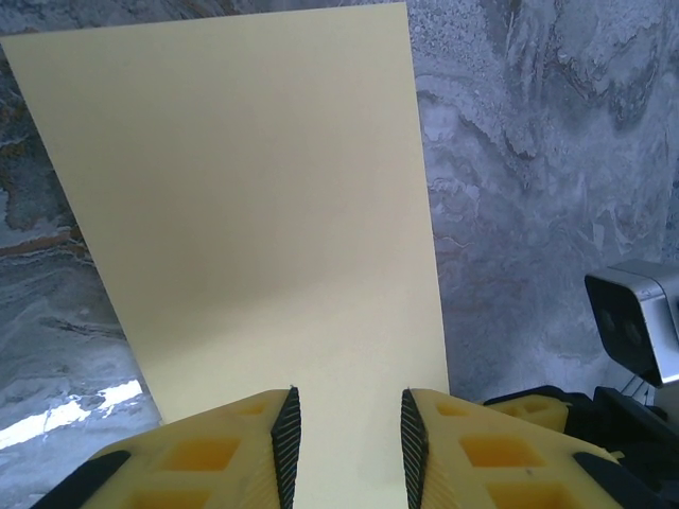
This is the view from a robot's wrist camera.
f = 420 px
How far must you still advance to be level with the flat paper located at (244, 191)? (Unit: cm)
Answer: That'd be 5.2 cm.
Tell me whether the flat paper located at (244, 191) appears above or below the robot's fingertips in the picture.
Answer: In the picture, the flat paper located at (244, 191) is above the robot's fingertips.
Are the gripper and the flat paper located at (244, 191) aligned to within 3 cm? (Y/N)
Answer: N
